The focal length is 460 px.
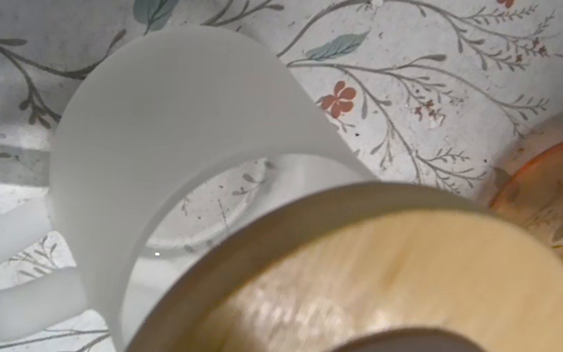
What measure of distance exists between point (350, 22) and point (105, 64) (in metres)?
0.104

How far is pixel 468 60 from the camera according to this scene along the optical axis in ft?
0.766

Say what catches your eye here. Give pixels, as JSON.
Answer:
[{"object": "frosted white mug", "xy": [160, 122]}, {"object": "wooden ring", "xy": [339, 314]}]

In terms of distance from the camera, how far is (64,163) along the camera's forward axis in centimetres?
14.4

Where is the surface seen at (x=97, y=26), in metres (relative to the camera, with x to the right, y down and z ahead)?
(-0.066, -0.050, 0.152)

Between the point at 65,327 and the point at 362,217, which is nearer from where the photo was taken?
the point at 362,217

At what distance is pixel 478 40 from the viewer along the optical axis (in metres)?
0.232

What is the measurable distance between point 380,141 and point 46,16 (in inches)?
6.07

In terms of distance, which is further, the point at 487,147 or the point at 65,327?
the point at 487,147

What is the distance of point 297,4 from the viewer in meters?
0.185

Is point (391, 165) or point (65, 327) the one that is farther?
point (391, 165)

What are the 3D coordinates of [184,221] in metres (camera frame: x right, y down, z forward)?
(-0.043, 0.019, 0.199)

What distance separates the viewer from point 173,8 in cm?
16.3

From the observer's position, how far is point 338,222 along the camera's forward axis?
73 mm

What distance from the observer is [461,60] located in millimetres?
232

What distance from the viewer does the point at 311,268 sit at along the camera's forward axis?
0.072 m

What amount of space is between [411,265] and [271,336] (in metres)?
0.024
